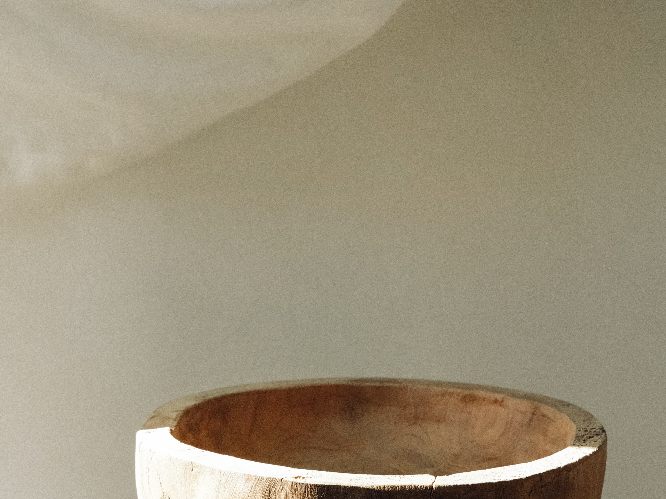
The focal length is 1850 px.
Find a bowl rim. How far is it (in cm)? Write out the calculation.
Pixel: (367, 478)
Endpoints: (137, 437), (604, 440)
Size in the image = sqrt((604 - 137)^2 + (440 - 437)^2) = 467 px
True size ≈ 31.2 cm
Depth = focal length * true size / size in the image = 1850 * 31.2 / 467 = 123.6 cm
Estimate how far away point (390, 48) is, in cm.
168.0
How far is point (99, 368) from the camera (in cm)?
172.6
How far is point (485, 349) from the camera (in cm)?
172.2
